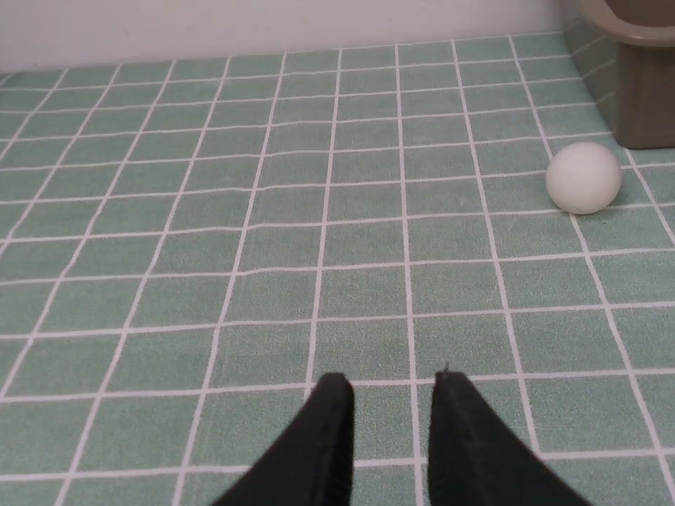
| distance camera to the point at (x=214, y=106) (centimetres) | 50.4 |
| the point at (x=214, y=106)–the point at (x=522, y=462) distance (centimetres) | 46.0 |
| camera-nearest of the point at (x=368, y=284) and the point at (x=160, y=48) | point at (x=368, y=284) |
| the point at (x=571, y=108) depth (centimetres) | 44.6 |
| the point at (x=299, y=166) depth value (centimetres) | 42.7 |
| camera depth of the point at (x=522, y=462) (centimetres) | 8.3 |
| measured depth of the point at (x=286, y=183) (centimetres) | 41.5 |
